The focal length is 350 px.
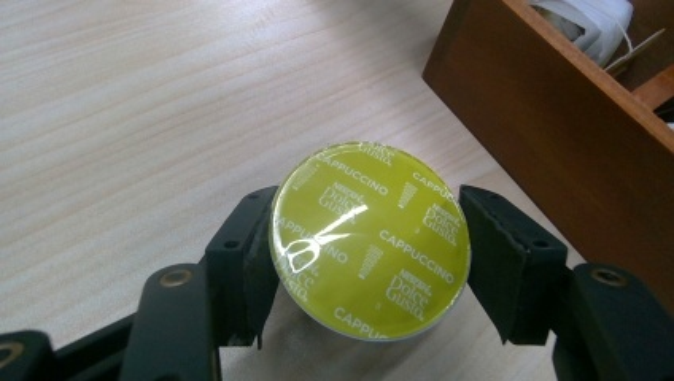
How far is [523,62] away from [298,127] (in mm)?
85

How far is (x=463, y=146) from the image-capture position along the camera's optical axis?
0.148 m

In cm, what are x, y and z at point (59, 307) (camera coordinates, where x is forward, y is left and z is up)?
(10.7, 8.7, -3.7)

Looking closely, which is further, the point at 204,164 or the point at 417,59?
the point at 417,59

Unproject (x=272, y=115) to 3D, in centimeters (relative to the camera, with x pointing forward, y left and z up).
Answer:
(14.4, 2.7, 3.2)

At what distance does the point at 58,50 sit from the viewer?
0.146m

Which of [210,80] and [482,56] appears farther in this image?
[210,80]

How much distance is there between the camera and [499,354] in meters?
0.115

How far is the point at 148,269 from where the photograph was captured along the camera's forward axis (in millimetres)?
115

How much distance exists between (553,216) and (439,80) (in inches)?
2.89

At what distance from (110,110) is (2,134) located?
3.7 cm

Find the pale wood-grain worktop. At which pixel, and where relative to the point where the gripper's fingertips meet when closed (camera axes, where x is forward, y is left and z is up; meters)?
(142, 102), offset (0.026, 0.089, 0.044)

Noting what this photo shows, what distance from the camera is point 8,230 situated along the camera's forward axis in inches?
4.52

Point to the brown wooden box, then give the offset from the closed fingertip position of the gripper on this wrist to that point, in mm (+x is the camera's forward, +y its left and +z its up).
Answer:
(557,135), offset (2, -65, 26)

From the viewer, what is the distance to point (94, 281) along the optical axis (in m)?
0.111

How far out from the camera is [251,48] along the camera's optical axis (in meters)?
0.158

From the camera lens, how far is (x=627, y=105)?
95mm

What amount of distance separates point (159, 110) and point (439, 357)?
0.140m

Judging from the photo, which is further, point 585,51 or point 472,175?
point 472,175

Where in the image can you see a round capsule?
(369, 240)
